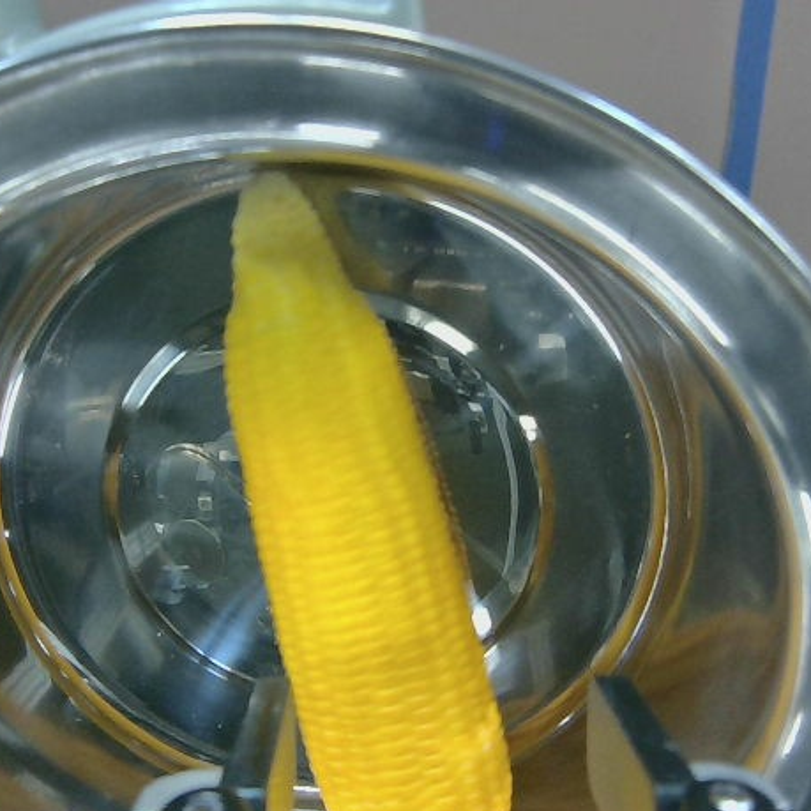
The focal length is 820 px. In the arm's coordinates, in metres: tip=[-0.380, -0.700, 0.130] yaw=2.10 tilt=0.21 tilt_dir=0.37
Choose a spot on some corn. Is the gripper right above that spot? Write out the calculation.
Corn: pixel (352, 516)
Spot straight below the gripper: (431, 622)
Offset right in the picture ~ -0.017 m
Offset up in the picture ~ 0.028 m
Picture right, in the arm's axes = (cos(yaw), sin(yaw)) = (cos(2.10), sin(2.10)) = (-0.505, 0.863)
Picture up, in the arm's axes = (-sin(yaw), cos(yaw)) = (-0.863, -0.505)
Move = offset right * picture right + offset up * picture up = -0.017 * (-0.505, 0.863) + 0.028 * (-0.863, -0.505) = (-0.016, -0.029) m
New position = tip + move = (-0.380, -0.700) + (-0.016, -0.029) = (-0.396, -0.729) m
Distance to move = sqrt((-0.016)**2 + (-0.029)**2) = 0.033 m
Lined up (within 0.02 m)? 0.033 >= 0.02, so no
